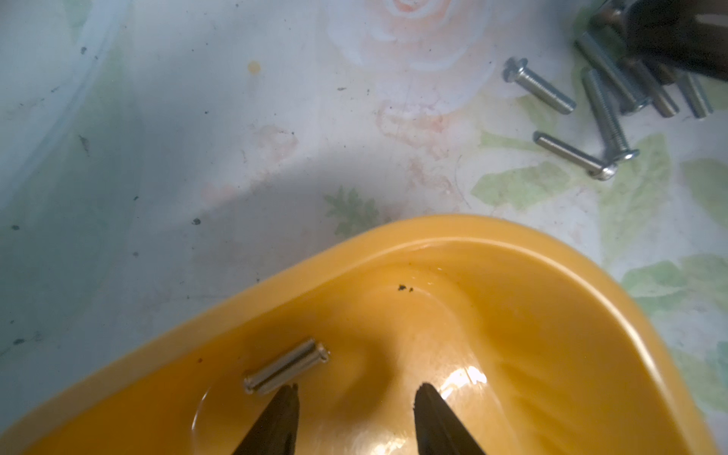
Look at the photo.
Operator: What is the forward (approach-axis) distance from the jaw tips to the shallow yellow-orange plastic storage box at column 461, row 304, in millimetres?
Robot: 24 millimetres
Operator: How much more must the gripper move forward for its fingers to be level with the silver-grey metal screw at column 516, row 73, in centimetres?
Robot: 7.7 centimetres
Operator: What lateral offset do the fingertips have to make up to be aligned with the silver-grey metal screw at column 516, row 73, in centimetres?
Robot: Right 7.5 centimetres
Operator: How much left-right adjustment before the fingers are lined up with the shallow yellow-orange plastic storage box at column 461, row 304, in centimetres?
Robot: Right 4.5 centimetres
